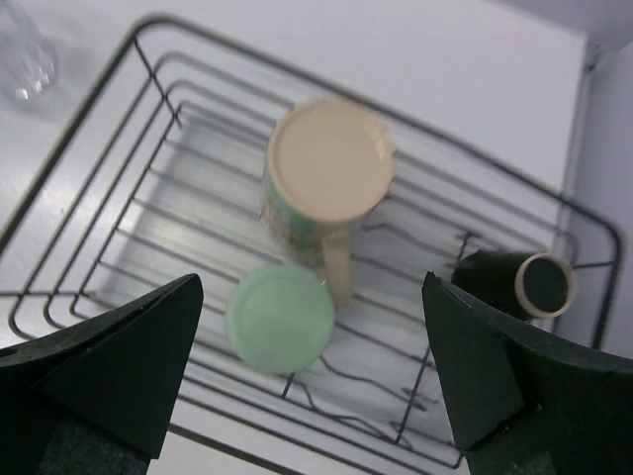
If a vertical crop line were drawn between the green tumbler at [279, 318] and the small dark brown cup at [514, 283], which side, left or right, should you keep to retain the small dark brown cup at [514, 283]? right
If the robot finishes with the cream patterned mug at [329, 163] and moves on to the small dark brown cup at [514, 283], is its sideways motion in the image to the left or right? right
